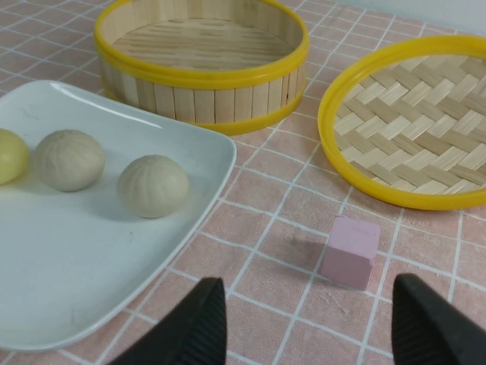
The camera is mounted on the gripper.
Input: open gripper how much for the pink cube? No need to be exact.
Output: about 3 centimetres
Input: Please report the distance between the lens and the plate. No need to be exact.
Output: about 31 centimetres
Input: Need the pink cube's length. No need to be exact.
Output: about 5 centimetres
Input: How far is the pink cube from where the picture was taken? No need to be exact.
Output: about 31 centimetres
